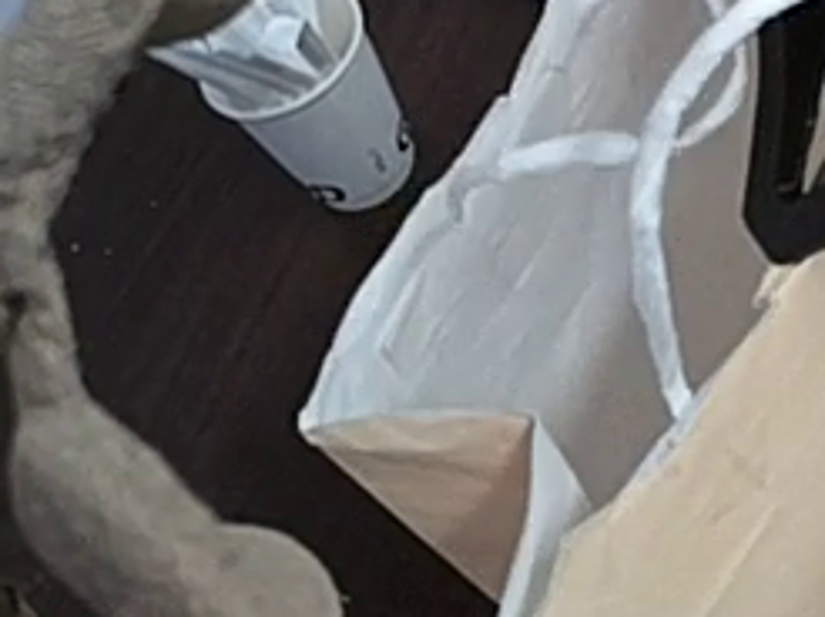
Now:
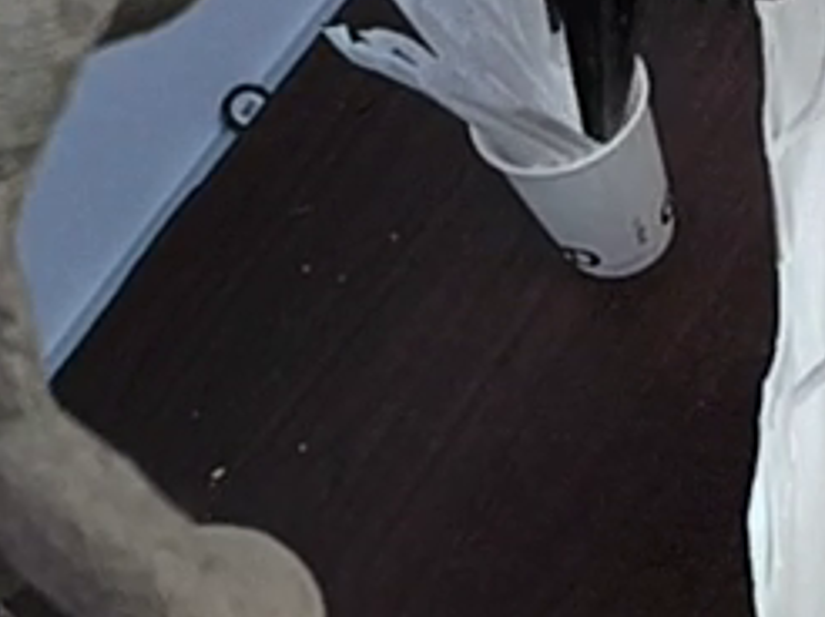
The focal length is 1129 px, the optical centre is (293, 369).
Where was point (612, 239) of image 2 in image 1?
[352, 172]
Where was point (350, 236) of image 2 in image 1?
[112, 210]
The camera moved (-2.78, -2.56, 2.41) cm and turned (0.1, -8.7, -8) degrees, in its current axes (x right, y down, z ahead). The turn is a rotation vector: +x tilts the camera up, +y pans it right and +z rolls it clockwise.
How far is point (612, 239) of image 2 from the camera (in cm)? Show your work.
In image 1: (352, 172)
Lens distortion: too large to triangulate
Depth by eye ≈ 54.7 cm
